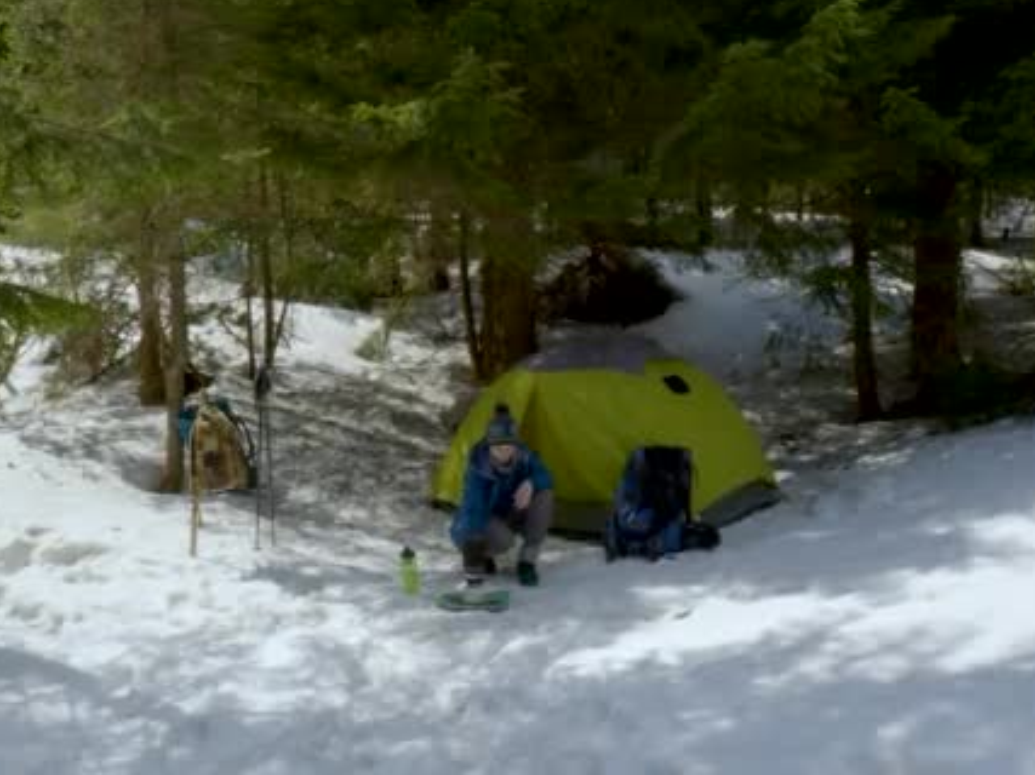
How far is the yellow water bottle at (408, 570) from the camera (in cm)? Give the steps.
Edge pixels: (404, 546), (413, 595)
Actual size ≈ 32.5 cm
Apparent size = √((413 − 404)² + (595 − 546)²) = 50 px
Focal length ≈ 1070 px
Distance = focal length × actual size / apparent size = 1070 × 32.5 / 50 = 695.5 cm
